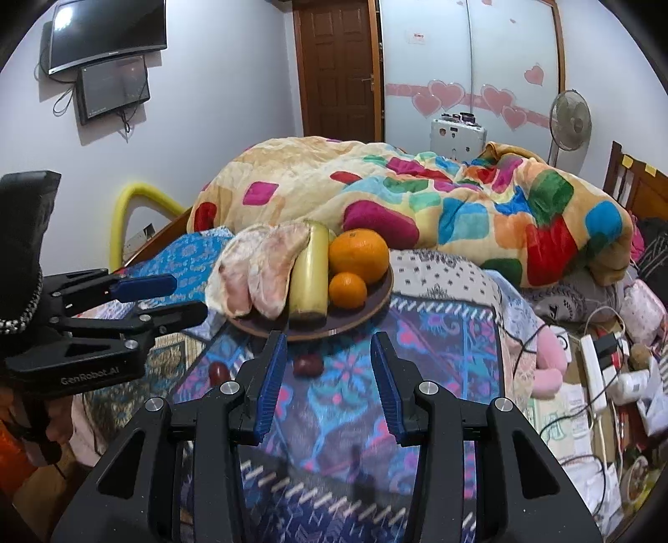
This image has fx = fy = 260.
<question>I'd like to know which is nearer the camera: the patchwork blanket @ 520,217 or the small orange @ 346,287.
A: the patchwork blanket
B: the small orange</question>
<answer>B</answer>
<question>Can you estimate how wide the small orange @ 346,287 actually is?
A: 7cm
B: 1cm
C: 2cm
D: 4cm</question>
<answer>D</answer>
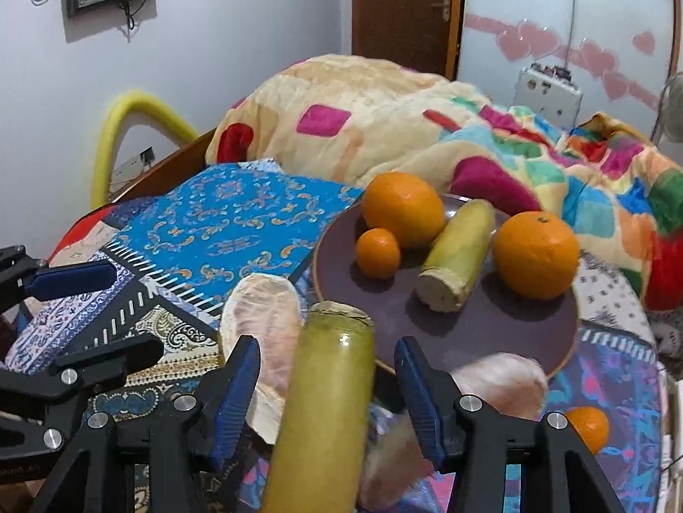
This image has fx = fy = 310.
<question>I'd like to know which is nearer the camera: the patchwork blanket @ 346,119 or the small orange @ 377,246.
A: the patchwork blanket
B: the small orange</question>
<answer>B</answer>
